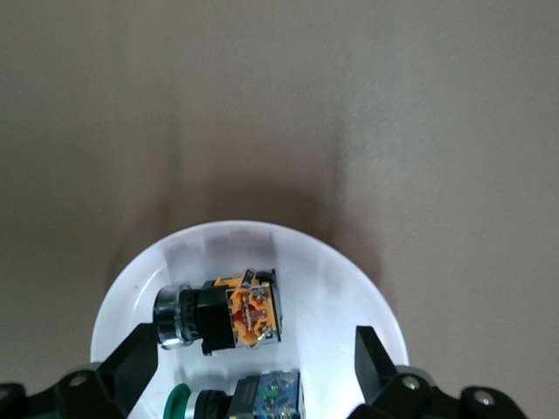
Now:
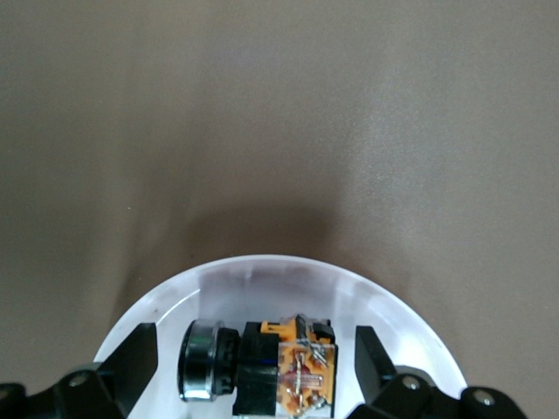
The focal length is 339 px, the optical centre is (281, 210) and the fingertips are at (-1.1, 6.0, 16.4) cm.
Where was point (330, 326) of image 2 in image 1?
[274, 273]
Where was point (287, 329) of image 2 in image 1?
[236, 280]
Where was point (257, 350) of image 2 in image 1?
[213, 299]
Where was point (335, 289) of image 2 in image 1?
[274, 243]
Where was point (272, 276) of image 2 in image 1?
[221, 241]
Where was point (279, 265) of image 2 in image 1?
[224, 230]
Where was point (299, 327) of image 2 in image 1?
[246, 278]
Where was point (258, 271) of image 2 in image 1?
[209, 239]
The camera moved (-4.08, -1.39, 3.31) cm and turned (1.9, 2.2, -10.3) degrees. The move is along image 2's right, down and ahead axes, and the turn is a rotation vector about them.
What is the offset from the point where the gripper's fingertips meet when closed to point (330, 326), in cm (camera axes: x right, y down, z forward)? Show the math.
Match in image 1: (274, 273)
Lens distortion: small
With the camera's turn undone = (274, 273) rotated by (-1.9, -2.2, 10.3) degrees = (249, 281)
Shift in x = 249 − 330 = -81 px
Pixels from centre = 249 − 281 = -32 px
Depth = (focal length × move right − pixels from centre × move ahead) / shift = (339 × (-4.08) − (-32) × 3.31) / (-81) = (-1383.12 − (-105.92)) / (-81) = -1277.2 / (-81) = 15.8 cm
Right of the camera = (x − centre x) × depth / focal length = (330 − 281) × 15.8 / 339 = 2.3 cm
Down from the camera = (y − centre y) × depth / focal length = (326 − 210) × 15.8 / 339 = 5.4 cm
From the fingertips = (right, down, depth) − fingertips = (2.3, 5.4, 15.8) − (-1.1, 6.0, 16.4) = (3.4, -0.6, -0.6) cm
If I closed now, would that point be between the fingertips? maybe
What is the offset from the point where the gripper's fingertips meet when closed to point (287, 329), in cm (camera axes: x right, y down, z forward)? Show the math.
Match in image 1: (236, 280)
Lens distortion: small
With the camera's turn undone = (236, 280) rotated by (-1.9, -2.2, 10.3) degrees = (209, 282)
Shift in x = 209 − 287 = -78 px
Pixels from centre = 209 − 281 = -72 px
Depth = (focal length × move right − pixels from centre × move ahead) / shift = (339 × (-4.08) − (-72) × 3.31) / (-78) = (-1383.12 − (-238.32)) / (-78) = -1144.8 / (-78) = 14.7 cm
Right of the camera = (x − centre x) × depth / focal length = (287 − 281) × 14.7 / 339 = 0.3 cm
Down from the camera = (y − centre y) × depth / focal length = (329 − 210) × 14.7 / 339 = 5.2 cm
From the fingertips = (right, down, depth) − fingertips = (0.3, 5.2, 14.7) − (-1.1, 6.0, 16.4) = (1.4, -0.8, -1.7) cm
If I closed now, would that point be between the fingertips? maybe
